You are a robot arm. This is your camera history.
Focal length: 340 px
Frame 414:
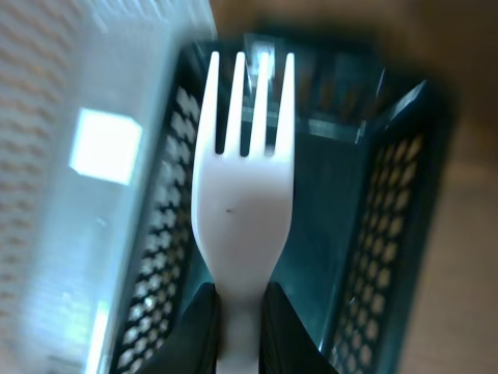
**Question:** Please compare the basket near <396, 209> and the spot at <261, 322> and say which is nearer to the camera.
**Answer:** the spot at <261, 322>

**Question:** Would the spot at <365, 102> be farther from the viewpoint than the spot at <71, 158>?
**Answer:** no

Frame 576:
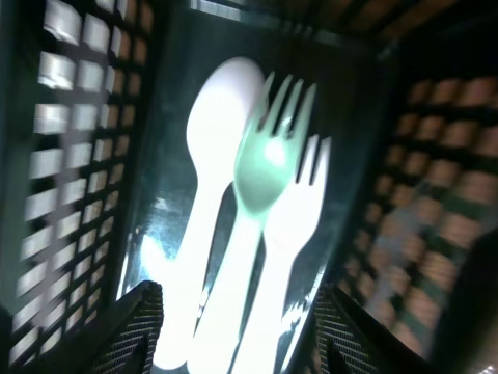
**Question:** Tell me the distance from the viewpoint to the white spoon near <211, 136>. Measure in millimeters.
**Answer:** 120 mm

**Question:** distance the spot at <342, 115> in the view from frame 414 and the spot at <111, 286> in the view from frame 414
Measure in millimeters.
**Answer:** 199 mm

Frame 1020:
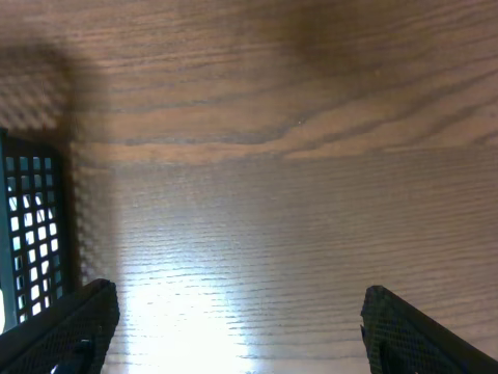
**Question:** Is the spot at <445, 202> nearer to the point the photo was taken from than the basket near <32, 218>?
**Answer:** no

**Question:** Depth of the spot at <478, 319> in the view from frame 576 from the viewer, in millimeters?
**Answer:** 81 mm

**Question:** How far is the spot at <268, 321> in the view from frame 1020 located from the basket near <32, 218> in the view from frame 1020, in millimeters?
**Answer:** 189 mm

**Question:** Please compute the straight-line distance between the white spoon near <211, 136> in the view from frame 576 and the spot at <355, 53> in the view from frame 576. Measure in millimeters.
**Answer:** 71 mm

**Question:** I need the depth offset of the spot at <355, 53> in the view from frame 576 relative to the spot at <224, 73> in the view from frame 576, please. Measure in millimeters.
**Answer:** 24 mm

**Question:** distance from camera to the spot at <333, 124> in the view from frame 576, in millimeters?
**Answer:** 148 mm

